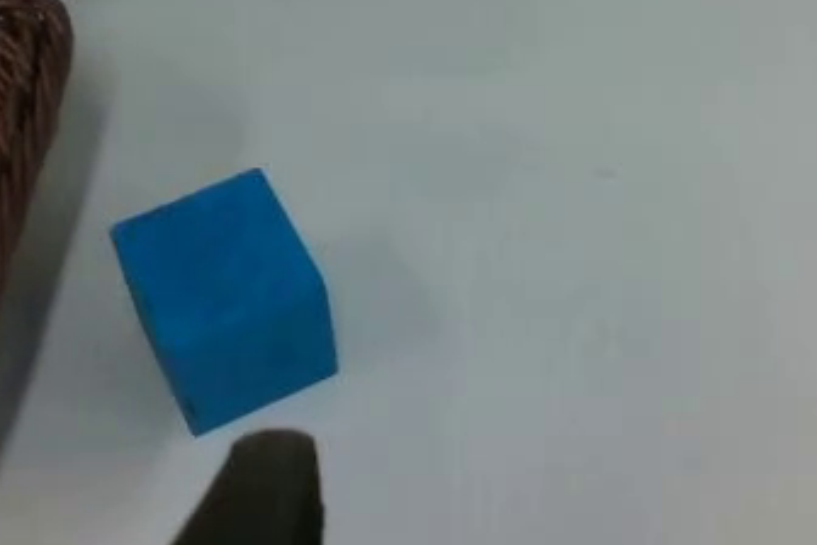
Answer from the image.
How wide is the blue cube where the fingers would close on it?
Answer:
about 5.1 cm
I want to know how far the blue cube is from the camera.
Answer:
about 41.6 cm
